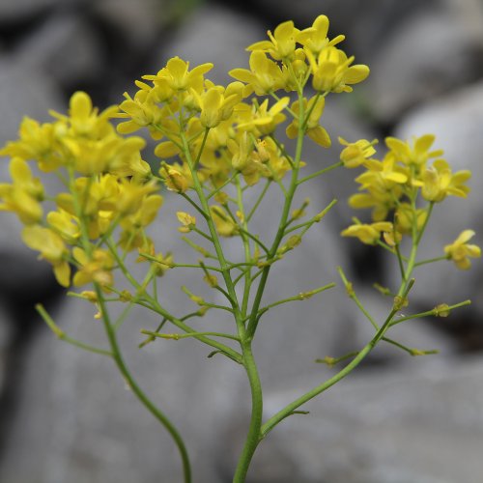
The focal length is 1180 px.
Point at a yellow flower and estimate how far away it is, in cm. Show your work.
Pixel: (181, 74)
Opposite edges: (143, 75), (212, 68)
Size in pixels = sqrt((212 - 143)**2 + (75 - 68)**2) = 69 px
Physical size ~ 1.2 cm
Distance from the camera = focal length * physical size / size in pixels = 1180 * 1.2 / 69 = 20.5 cm
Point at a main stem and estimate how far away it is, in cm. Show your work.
Pixel: (253, 318)
Opposite edges: (239, 480), (299, 92)
Size in pixels = sqrt((299 - 239)**2 + (480 - 92)**2) = 393 px
Physical size ~ 6.4 cm
Distance from the camera = focal length * physical size / size in pixels = 1180 * 6.4 / 393 = 19.2 cm
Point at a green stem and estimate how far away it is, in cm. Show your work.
Pixel: (283, 220)
Opposite edges: (250, 336), (300, 89)
Size in pixels = sqrt((300 - 250)**2 + (336 - 89)**2) = 252 px
Physical size ~ 4.2 cm
Distance from the camera = focal length * physical size / size in pixels = 1180 * 4.2 / 252 = 19.7 cm
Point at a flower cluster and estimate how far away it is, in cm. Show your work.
Pixel: (404, 191)
Opposite edges: (339, 138), (479, 253)
Size in pixels = sqrt((479 - 339)**2 + (253 - 138)**2) = 181 px
Physical size ~ 3.4 cm
Distance from the camera = focal length * physical size / size in pixels = 1180 * 3.4 / 181 = 22.2 cm
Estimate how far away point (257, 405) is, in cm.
19.3
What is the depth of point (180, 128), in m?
0.207
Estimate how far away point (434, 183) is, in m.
0.218
